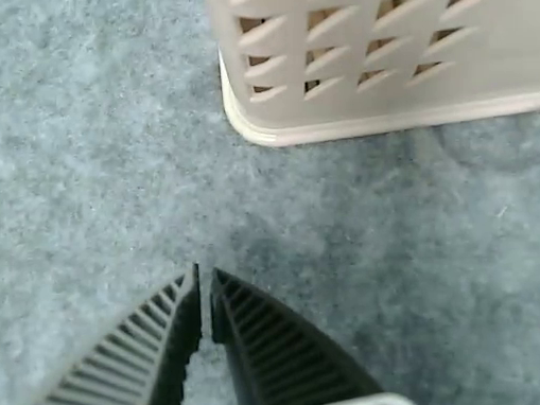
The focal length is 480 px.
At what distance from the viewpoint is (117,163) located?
0.169 metres

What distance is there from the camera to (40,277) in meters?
0.164

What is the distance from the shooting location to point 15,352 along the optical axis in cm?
16.1

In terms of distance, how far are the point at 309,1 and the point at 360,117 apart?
65 mm

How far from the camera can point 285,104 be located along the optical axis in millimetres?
152

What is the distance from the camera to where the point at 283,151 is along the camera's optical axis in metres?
0.166

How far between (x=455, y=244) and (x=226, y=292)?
79 millimetres

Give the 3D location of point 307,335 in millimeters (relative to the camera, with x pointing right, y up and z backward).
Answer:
(8, -27, -100)

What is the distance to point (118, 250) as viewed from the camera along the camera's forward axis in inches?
6.45

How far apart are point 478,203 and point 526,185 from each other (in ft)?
0.051

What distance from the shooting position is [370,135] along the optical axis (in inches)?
6.46

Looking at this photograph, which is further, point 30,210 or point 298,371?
point 30,210

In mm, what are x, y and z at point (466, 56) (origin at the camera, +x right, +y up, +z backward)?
(54, 40, -137)

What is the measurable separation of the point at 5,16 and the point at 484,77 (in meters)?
0.175

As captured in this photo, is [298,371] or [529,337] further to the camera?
[529,337]

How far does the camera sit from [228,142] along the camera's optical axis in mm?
168

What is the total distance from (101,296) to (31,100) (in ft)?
0.258

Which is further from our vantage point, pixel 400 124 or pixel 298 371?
pixel 400 124

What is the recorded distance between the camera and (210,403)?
15.3cm

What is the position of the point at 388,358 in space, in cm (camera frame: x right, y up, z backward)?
(3.6, -4.8, -15.2)
